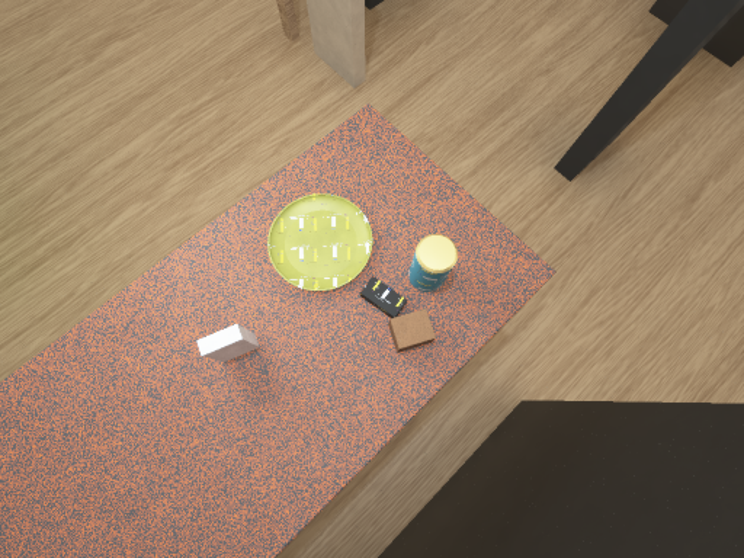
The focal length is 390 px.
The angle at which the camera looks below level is 73 deg.
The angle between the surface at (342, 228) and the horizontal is 0 deg.
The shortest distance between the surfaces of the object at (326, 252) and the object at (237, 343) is 10.7 cm.
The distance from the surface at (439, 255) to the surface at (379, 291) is 13.6 cm.
